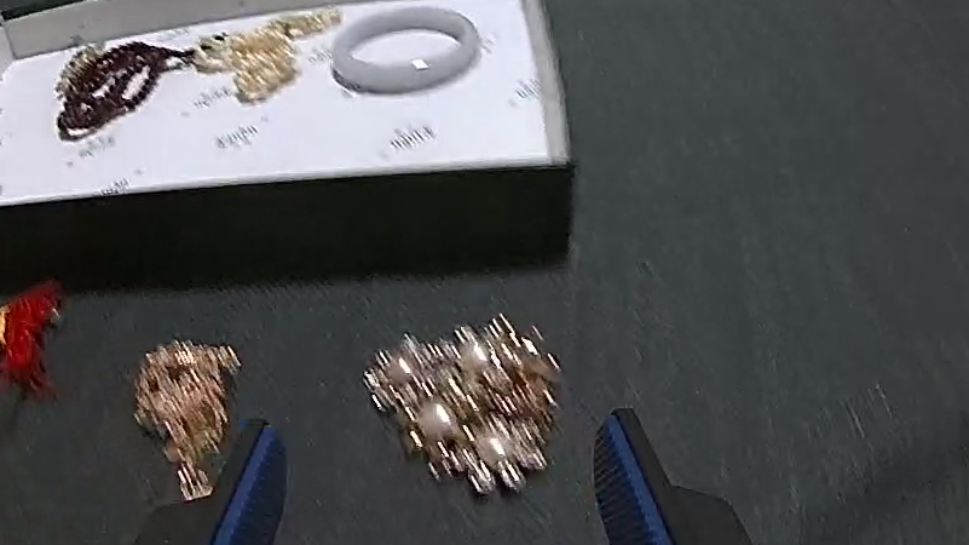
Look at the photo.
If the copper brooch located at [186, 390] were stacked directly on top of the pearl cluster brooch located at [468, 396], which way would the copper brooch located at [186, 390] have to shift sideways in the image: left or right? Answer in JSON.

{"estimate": "right"}

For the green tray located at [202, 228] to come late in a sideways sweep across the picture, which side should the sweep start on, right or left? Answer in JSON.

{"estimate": "right"}

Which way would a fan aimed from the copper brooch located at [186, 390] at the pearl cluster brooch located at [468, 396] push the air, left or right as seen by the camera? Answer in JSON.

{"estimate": "right"}

